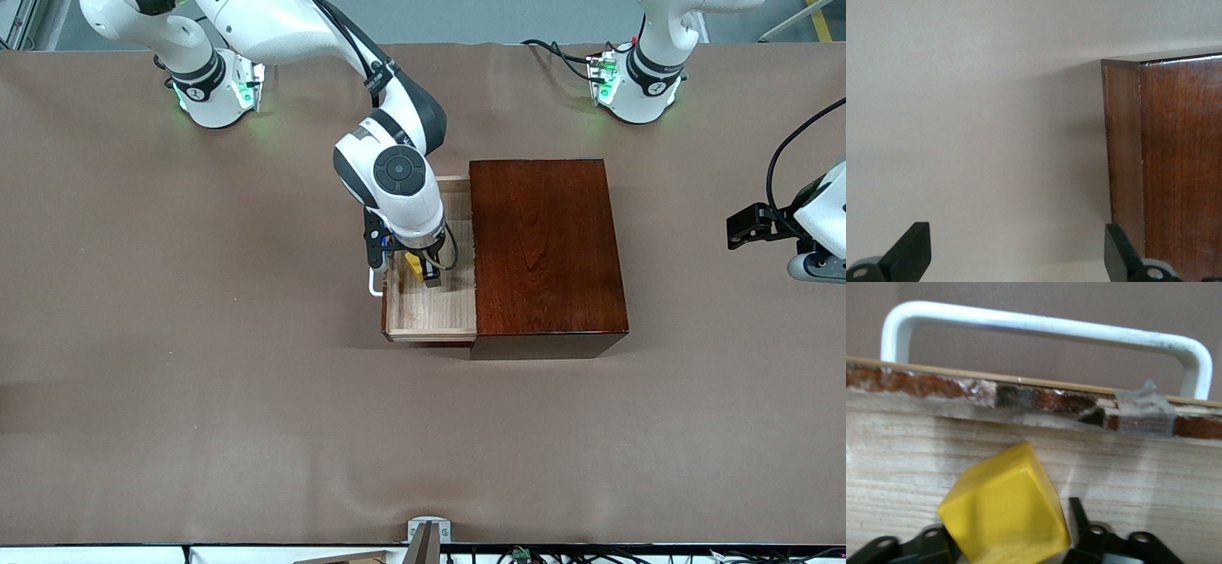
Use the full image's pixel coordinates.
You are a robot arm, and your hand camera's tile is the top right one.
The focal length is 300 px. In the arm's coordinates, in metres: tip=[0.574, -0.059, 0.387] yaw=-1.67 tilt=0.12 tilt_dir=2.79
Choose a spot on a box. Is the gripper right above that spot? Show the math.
Box: pixel (1202, 170)
Spot straight below the gripper: (1036, 117)
Offset right in the image ≈ 0.199 m
Offset up in the image ≈ -0.029 m
Image right, in the arm's axes = (cos(yaw), sin(yaw)) = (cos(-1.67), sin(-1.67)) = (-0.099, -0.995)
Image up, in the arm's axes = (-sin(yaw), cos(yaw)) = (0.995, -0.099)
Move = offset right × image right + offset up × image up = 0.199 × (-0.099, -0.995) + (-0.029) × (0.995, -0.099) = (-0.049, -0.195) m
Target = tip + move = (0.574, -0.059) + (-0.049, -0.195) = (0.525, -0.254) m
Distance to move = √((-0.049)² + (-0.195)²) = 0.201 m
Lined up (within 0.02 m)? 0.201 ≥ 0.02, so no
